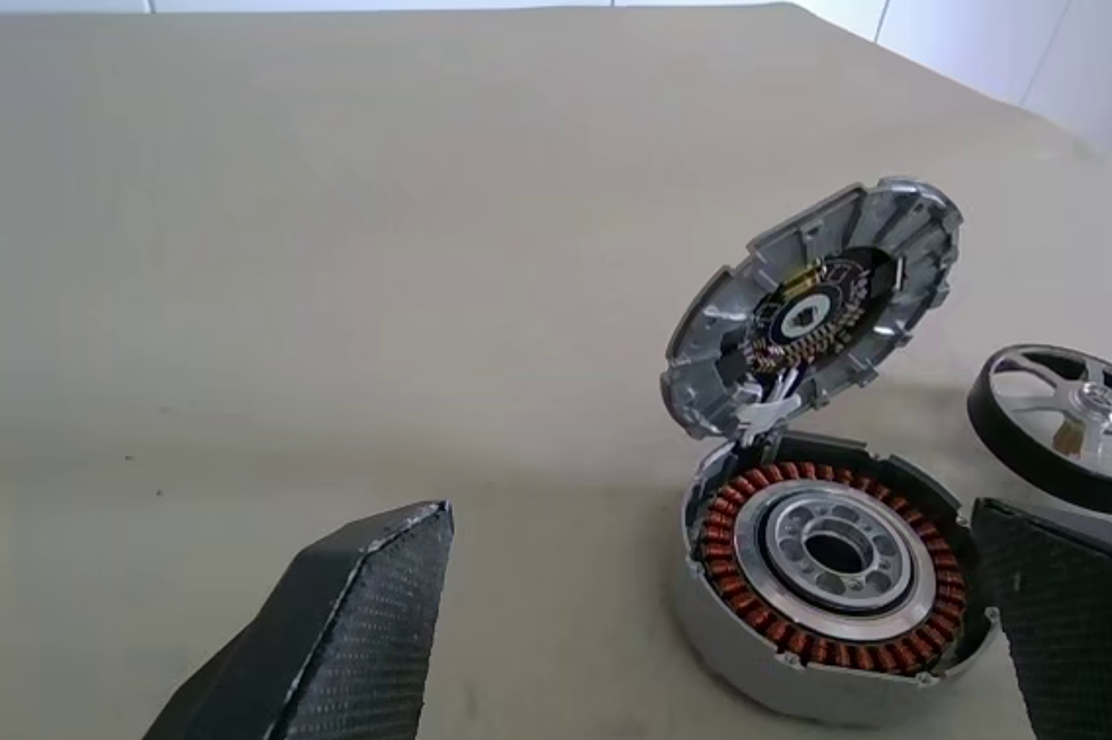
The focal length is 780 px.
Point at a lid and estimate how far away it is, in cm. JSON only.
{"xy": [797, 323], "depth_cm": 20.6}
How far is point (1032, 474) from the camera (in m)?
0.271
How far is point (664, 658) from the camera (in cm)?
21.0
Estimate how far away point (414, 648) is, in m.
0.090
